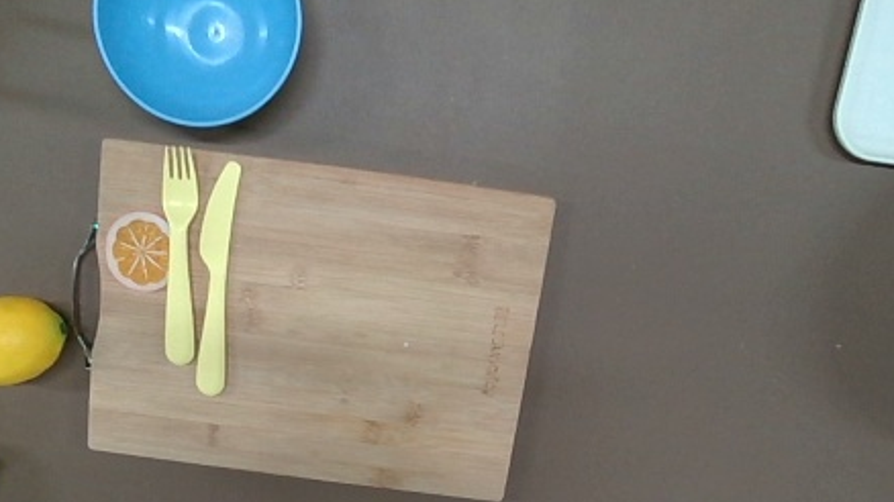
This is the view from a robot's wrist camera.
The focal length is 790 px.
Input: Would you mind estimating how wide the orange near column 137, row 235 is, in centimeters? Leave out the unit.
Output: 4.6
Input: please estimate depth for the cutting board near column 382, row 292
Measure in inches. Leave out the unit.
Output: 23.2
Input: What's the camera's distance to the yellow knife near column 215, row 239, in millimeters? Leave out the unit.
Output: 577
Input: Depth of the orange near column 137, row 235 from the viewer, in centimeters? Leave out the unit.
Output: 57.7
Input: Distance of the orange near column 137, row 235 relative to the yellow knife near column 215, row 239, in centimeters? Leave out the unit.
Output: 5.7
